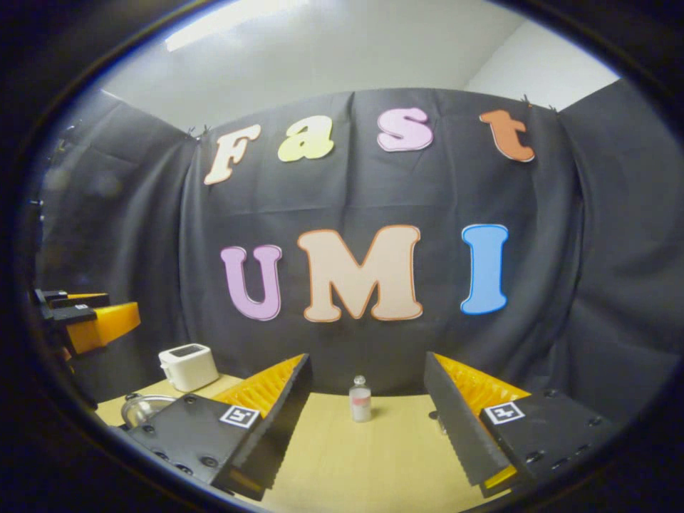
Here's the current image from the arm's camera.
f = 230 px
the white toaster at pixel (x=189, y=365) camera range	61.6 cm
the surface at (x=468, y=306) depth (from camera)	59.9 cm
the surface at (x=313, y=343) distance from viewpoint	72.5 cm
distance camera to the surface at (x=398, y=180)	65.8 cm
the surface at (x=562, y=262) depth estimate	49.5 cm
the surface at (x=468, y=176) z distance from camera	60.1 cm
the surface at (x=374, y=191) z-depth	67.7 cm
